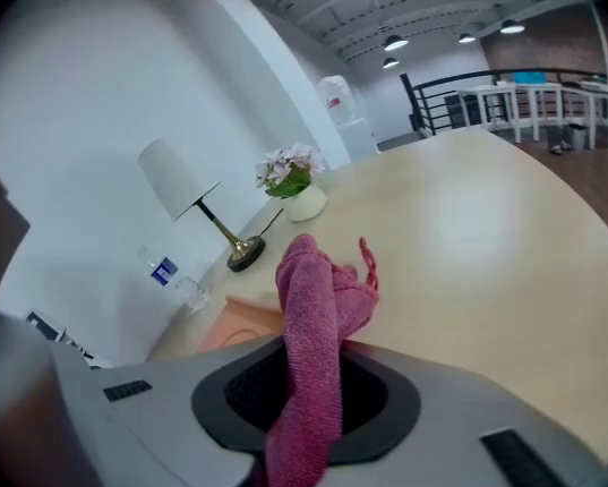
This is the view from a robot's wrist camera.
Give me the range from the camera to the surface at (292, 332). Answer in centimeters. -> ~7.6 cm
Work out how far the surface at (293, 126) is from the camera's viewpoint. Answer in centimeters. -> ~93.7 cm
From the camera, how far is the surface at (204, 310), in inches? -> ~16.0 in
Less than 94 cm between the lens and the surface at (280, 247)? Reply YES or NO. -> YES
